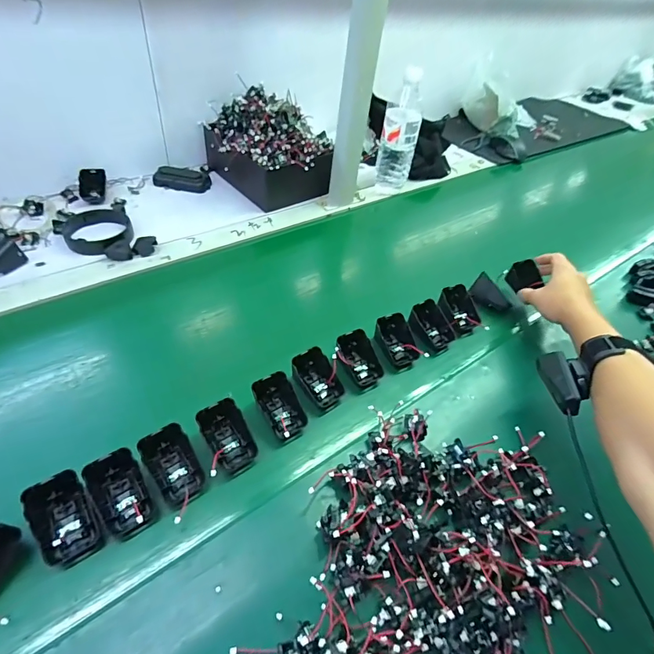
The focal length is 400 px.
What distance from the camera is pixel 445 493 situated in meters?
0.397

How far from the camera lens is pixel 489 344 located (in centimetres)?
59.4

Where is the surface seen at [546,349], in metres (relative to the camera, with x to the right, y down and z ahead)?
(0.327, 0.033, 0.592)

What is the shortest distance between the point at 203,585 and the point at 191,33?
82.5 cm

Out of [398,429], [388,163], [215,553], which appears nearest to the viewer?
[215,553]

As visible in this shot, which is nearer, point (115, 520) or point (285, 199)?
point (115, 520)

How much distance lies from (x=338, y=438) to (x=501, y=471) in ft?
0.584

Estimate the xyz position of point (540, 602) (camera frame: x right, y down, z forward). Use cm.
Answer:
(18.8, 24.2, 35.0)

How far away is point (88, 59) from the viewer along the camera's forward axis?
0.654m

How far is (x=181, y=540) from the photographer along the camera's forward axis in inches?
14.75

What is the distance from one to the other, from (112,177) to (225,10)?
0.360 metres

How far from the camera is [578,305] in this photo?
1.614ft

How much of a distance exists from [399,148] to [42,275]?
0.658 metres

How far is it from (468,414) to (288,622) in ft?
0.956

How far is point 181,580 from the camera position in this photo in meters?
0.336

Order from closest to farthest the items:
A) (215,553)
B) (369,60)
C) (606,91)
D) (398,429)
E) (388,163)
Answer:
(215,553)
(398,429)
(369,60)
(388,163)
(606,91)

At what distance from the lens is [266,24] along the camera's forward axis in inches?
28.19

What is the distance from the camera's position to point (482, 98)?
1.155 m

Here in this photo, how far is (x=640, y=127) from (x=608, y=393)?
162.8 cm

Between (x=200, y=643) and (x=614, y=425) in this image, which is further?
(x=614, y=425)

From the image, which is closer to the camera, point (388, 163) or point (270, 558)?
point (270, 558)

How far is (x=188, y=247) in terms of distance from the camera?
64.9 cm

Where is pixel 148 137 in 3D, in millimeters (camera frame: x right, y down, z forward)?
(-344, -365, 766)
